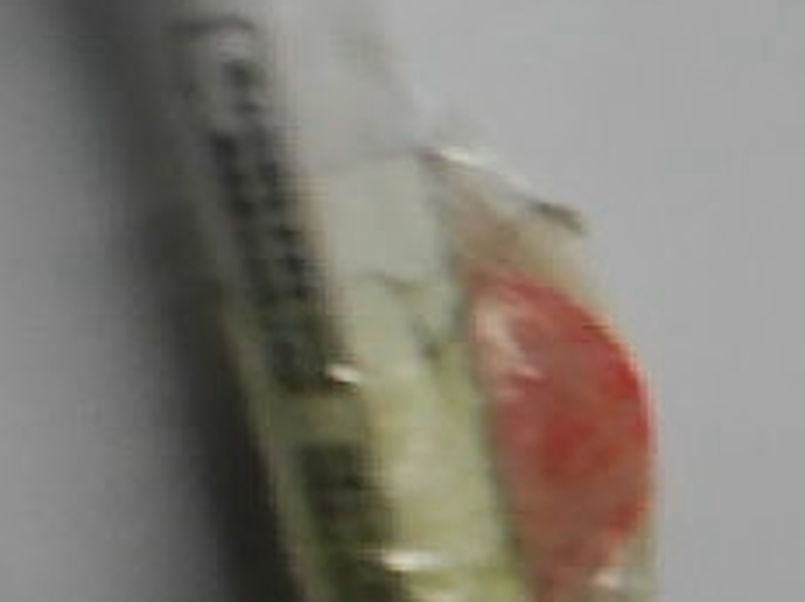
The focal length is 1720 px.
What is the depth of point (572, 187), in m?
0.137
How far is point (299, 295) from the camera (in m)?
0.110
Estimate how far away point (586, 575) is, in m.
0.126
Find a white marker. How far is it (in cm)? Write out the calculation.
Pixel: (313, 187)
Edge pixels: (280, 521), (491, 458)
Size in pixels = √((491 - 280)² + (521 - 458)²) = 220 px
Physical size ≈ 1.5 cm
Distance = focal length × physical size / size in pixels = 1720 × 1.5 / 220 = 11.7 cm
